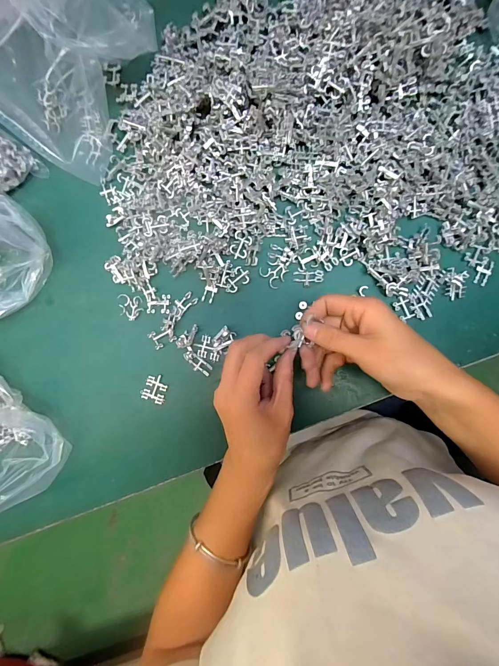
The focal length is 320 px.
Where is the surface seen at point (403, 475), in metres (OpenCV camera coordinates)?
(0.113, 0.104, 0.237)

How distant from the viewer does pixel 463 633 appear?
15.6 cm

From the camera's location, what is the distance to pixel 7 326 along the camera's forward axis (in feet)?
1.243

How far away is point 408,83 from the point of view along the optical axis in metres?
0.346

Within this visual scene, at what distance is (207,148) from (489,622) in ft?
1.374

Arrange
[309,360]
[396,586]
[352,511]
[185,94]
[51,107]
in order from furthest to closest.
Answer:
[51,107] > [185,94] > [309,360] > [352,511] > [396,586]

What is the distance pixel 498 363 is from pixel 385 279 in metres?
0.917

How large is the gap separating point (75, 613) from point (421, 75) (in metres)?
1.572

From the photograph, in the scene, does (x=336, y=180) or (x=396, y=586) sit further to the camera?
(x=336, y=180)

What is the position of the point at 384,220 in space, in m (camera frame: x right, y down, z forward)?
(0.143, -0.120, 0.344)

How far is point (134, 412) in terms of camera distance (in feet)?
1.206

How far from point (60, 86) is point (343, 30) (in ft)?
1.059

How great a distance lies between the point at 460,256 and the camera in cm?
35.8

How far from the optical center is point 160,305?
0.368 metres

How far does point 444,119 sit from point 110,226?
0.388m

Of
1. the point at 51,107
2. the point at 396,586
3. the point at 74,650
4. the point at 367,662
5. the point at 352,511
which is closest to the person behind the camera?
the point at 367,662

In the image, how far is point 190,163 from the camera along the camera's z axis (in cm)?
35.2

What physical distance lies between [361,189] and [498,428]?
259mm

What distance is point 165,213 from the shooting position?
372 millimetres

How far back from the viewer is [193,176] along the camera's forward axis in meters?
0.362

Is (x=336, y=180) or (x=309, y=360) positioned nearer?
(x=309, y=360)

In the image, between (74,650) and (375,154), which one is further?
(74,650)

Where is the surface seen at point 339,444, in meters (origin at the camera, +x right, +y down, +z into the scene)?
(0.094, 0.116, 0.337)
